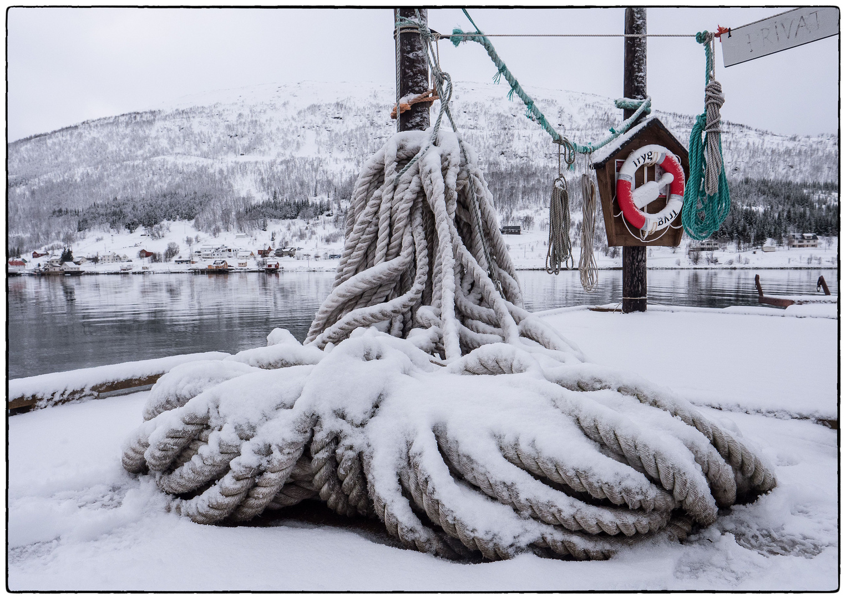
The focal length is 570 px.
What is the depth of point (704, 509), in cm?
173.1
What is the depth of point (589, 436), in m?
1.746
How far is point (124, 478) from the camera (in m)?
1.994
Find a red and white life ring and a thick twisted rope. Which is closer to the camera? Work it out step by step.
Red and white life ring: pixel (649, 188), depth ≈ 480.7 cm
Thick twisted rope: pixel (421, 408), depth ≈ 180.3 cm
Depths: 180.3 < 480.7
Closer: thick twisted rope
